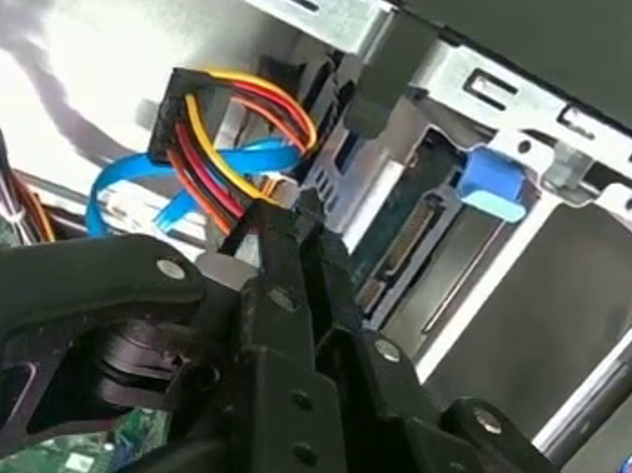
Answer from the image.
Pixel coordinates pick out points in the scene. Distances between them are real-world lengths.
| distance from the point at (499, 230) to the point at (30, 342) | 6 in |
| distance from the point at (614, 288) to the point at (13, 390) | 7 in |
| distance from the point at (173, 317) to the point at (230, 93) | 4 in |
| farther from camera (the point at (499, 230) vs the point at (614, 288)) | the point at (614, 288) |
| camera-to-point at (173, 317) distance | 4 in |
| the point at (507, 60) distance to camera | 6 in |
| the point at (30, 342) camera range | 3 in |
